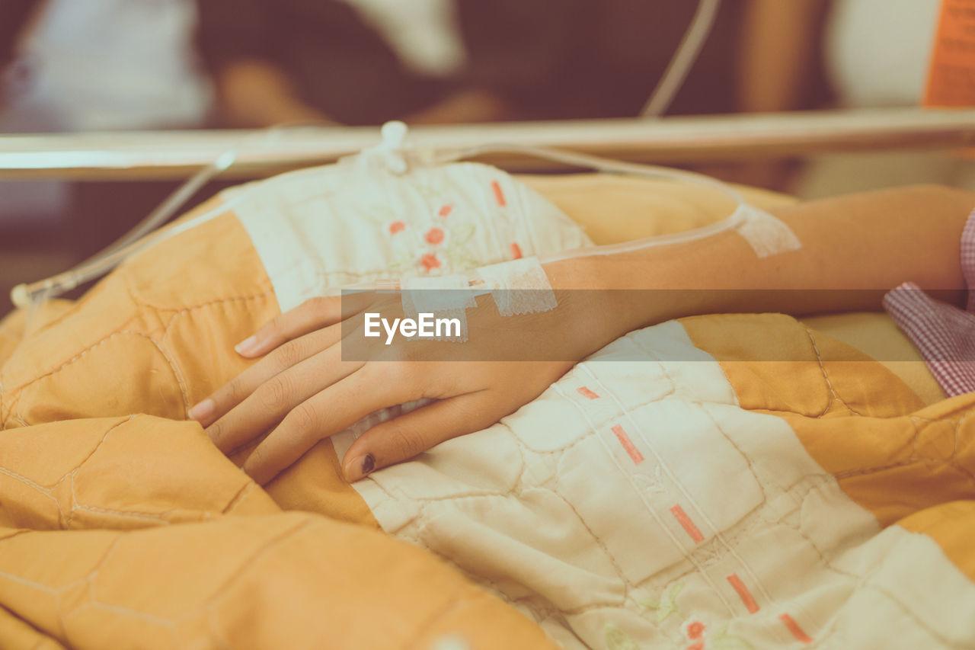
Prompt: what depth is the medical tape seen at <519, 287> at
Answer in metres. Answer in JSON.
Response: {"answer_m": 0.301}

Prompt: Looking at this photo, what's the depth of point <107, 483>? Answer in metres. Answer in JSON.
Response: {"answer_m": 0.243}

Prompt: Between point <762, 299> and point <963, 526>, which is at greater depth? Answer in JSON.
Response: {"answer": "point <762, 299>"}

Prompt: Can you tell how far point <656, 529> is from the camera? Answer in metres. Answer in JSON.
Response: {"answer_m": 0.252}

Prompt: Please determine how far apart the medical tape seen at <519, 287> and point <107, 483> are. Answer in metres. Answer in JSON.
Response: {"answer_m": 0.154}

